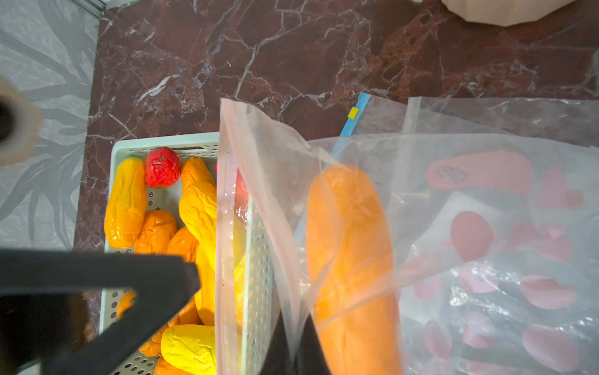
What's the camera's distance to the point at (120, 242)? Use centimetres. Measured from the camera, the point at (120, 242) is 30.1 cm away.
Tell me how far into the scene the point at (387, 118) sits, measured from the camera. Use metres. The z-distance from the camera to the point at (387, 118) is 0.261 m.
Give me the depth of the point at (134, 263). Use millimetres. The range from the camera to the point at (134, 263) is 66 mm.
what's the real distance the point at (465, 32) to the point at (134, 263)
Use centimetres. The distance separating the point at (465, 32) and the point at (134, 263) is roughly 35.4 cm.
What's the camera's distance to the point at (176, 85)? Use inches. The camera is separated from the point at (176, 85) by 15.6 in.
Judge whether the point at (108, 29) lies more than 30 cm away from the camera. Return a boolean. true
